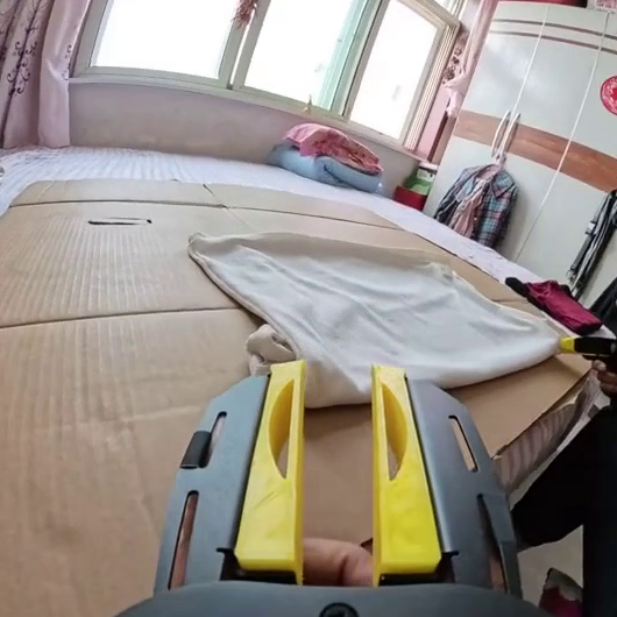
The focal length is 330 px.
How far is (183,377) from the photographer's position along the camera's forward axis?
0.37m

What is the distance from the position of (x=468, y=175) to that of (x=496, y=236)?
85.0 cm

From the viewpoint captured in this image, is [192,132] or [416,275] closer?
[416,275]

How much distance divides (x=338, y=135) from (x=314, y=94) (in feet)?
4.39

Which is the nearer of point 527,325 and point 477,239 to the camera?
point 527,325

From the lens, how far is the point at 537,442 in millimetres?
561

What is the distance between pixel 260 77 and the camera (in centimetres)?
330.2

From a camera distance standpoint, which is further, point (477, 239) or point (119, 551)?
point (477, 239)

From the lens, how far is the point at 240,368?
41.3cm

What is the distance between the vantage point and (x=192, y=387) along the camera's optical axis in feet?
1.19

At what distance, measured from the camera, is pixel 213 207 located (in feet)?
3.73

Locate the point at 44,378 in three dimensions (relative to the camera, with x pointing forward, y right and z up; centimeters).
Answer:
(29.9, -30.5, -6.6)

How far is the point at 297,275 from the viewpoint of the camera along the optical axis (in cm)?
69.9

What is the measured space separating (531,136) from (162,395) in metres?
4.23

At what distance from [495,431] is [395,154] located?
178.90 inches

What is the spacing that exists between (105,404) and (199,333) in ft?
0.58

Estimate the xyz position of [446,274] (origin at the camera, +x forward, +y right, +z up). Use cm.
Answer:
(100.5, 44.4, 12.2)

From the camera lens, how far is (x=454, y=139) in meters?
3.81

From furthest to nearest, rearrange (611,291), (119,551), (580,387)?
(611,291) → (580,387) → (119,551)

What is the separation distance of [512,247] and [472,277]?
261.8 cm

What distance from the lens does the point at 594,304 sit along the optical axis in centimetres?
236.7

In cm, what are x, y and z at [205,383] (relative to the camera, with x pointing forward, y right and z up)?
(37.3, -12.4, -8.7)

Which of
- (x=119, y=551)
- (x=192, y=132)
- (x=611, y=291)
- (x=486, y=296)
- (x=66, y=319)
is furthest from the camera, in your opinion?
(x=192, y=132)
